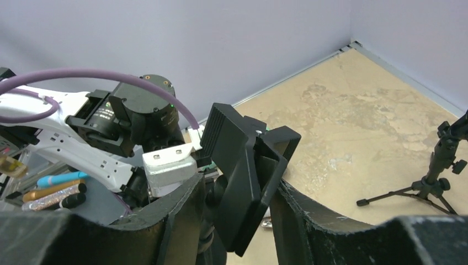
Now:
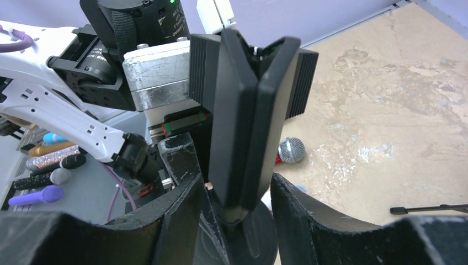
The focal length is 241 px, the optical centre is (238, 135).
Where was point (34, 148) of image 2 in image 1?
[28, 194]
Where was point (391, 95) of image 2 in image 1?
[346, 118]
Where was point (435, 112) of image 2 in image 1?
[378, 127]
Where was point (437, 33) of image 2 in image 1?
[372, 70]
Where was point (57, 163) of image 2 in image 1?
[57, 204]
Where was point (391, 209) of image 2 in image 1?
[357, 202]
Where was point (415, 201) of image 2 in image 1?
[373, 193]
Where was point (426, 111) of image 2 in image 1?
[372, 127]
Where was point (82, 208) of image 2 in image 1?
hidden
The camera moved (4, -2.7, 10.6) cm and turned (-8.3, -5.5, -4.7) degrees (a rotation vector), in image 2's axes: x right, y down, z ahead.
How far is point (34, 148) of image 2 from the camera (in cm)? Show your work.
Same point in image 1: (28, 194)
Lens distortion: small
Without the rotation = (28, 194) rotated by (8.3, 5.5, 4.7) degrees = (67, 140)
Parallax in x = 67 - 34 = 33 px
Pixels from centre = 67 - 238 = -171 px
Depth = (focal length * move right - pixels from centre * move ahead) / parallax = (241 * 4 - (-171) * 10.6) / 33 = (964 - (-1812.6)) / 33 = 2776.6 / 33 = 84.1 cm
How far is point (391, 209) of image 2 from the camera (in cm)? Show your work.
Same point in image 1: (357, 202)
Lens distortion: small
Without the rotation = (357, 202) rotated by (8.3, 5.5, 4.7) degrees = (378, 179)
Parallax in y = 179 - 209 = -30 px
Pixels from centre = 179 - 135 = 44 px
Depth = (focal length * move down - pixels from centre * move ahead) / parallax = (241 * (-2.7) - 44 * 10.6) / (-30) = (-650.7 - 466.4) / (-30) = -1117.1 / (-30) = 37.2 cm
